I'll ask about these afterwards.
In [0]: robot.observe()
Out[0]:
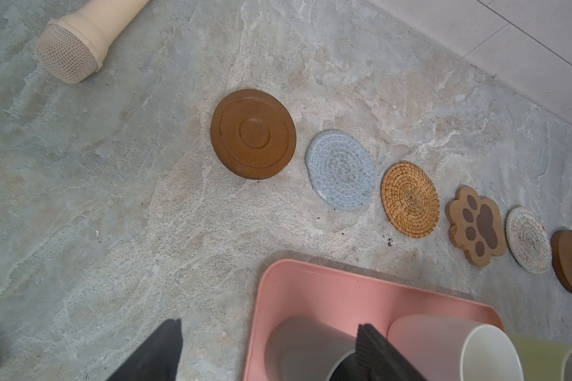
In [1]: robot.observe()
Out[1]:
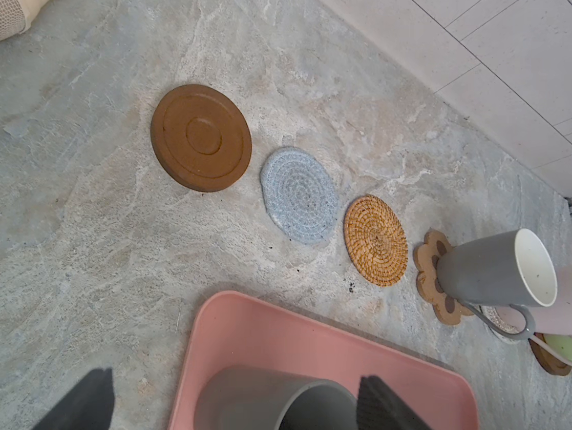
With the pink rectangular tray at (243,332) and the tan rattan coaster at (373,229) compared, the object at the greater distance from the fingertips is the tan rattan coaster.
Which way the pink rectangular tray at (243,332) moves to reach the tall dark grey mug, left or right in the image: right.
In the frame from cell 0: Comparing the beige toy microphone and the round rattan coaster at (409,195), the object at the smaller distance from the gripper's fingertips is the beige toy microphone.
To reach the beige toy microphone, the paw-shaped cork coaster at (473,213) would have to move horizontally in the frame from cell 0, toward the left.
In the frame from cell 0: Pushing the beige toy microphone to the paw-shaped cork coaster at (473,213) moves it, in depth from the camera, farther
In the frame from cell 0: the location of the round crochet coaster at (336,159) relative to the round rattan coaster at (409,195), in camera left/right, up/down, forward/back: 11.6cm to the left, 4.8cm up and 2.8cm back
